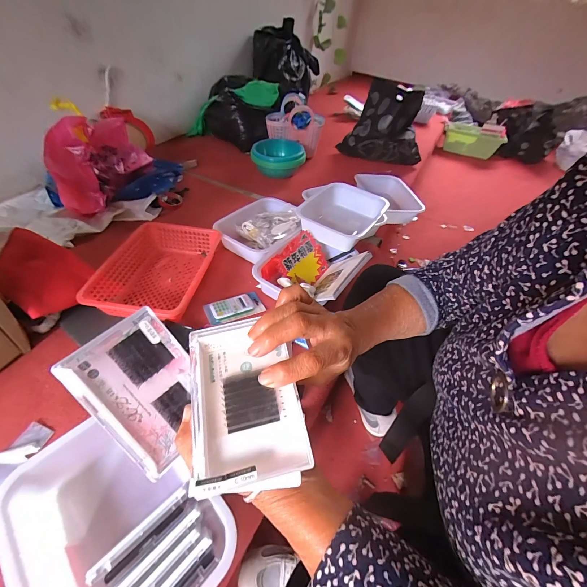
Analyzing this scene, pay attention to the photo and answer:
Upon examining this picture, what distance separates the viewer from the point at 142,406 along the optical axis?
242mm

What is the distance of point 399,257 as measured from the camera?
1.259 meters

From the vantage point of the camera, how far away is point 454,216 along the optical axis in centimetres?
167.1

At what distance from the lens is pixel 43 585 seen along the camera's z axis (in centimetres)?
34.9

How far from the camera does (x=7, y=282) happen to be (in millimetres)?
545

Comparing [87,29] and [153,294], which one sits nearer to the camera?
[153,294]

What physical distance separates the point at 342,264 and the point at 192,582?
26.06 inches

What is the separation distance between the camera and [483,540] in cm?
17.7

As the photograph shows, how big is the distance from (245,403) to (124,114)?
1380 mm

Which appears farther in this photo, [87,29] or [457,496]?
[87,29]

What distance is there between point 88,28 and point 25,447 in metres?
1.298

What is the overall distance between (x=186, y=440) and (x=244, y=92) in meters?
1.542

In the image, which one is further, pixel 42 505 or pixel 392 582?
pixel 42 505

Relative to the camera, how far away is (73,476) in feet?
1.444

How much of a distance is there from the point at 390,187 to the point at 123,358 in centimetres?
121.5

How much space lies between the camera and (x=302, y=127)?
4.268 feet

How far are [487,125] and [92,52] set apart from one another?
2.492m

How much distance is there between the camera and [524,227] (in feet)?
0.824

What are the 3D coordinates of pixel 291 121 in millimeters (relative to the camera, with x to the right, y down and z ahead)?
(-9, -786, 1271)

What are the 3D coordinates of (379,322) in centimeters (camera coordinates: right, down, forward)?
(10.2, 3.4, 33.0)

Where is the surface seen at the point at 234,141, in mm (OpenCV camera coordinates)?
(-288, -744, 1363)

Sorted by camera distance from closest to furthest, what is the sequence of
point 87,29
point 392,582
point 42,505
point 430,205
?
point 392,582 < point 42,505 < point 87,29 < point 430,205

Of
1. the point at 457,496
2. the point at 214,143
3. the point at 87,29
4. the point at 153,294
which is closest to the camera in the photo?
the point at 457,496
